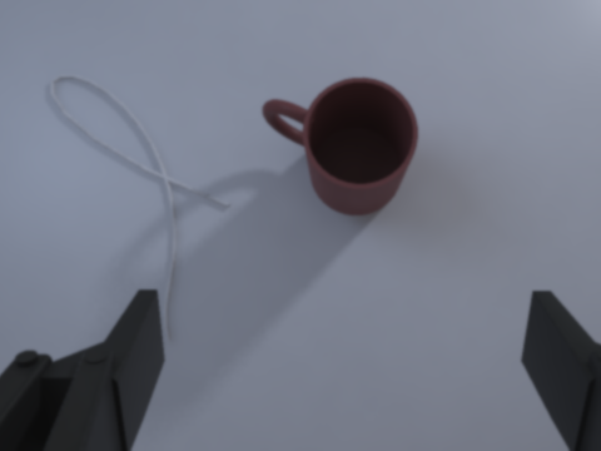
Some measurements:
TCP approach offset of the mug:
32 centimeters.
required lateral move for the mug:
Right.
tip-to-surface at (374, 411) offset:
4 centimeters to the right, 21 centimeters down, 21 centimeters forward.
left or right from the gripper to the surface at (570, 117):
Right.
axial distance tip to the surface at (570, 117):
33 centimeters.
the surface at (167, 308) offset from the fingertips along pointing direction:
26 centimeters.
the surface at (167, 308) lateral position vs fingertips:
12 centimeters to the left.
